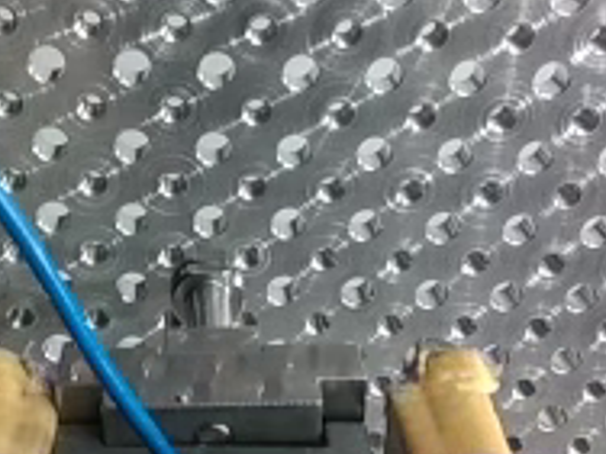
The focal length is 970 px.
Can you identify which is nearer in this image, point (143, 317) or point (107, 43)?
point (107, 43)

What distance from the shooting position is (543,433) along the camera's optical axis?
0.940 ft

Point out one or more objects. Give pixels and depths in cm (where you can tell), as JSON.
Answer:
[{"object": "grey block", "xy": [240, 394]}, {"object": "short metal stub", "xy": [207, 297], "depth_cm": 24.1}]

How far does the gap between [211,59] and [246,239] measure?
0.05m

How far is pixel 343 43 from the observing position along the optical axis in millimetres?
228

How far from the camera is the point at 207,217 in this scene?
246 mm

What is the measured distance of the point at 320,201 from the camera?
0.807ft

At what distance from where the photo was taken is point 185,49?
22.4 centimetres

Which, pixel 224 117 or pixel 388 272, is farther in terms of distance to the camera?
pixel 388 272

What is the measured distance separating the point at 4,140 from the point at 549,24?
0.13 metres

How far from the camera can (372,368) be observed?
10.67 inches

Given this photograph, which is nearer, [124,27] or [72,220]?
[124,27]

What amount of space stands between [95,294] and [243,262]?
1.57 inches

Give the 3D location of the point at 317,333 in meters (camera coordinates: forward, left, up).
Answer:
(0.264, -0.004, -0.029)

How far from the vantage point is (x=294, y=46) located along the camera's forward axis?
227 mm

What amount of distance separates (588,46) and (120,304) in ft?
0.43

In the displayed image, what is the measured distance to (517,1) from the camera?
22.8 centimetres

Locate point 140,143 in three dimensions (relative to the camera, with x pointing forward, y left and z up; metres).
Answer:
(0.235, 0.040, 0.021)
